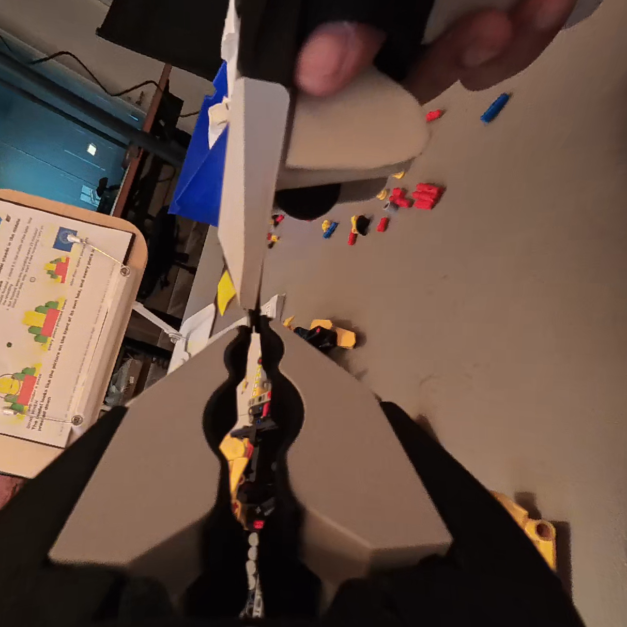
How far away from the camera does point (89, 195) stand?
423.8 centimetres

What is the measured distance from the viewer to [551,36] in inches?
6.11

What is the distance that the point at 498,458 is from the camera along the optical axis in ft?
0.616

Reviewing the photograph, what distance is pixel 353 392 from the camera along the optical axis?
100mm

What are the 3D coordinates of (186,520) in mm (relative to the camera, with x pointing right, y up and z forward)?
(-21, -35, 63)

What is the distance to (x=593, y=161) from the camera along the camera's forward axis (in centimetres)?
21.4

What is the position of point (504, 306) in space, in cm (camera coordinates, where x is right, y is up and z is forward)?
(9.0, 0.1, 21.9)

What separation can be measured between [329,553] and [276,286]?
1.287 feet

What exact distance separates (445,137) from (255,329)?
23.1cm

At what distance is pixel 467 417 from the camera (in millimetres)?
208

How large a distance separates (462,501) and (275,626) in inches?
1.59

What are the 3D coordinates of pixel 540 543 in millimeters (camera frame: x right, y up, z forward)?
(81, -85, 153)

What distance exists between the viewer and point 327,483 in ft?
0.243

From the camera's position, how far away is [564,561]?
15.3cm

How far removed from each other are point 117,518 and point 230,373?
4.7cm

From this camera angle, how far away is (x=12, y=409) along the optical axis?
435mm
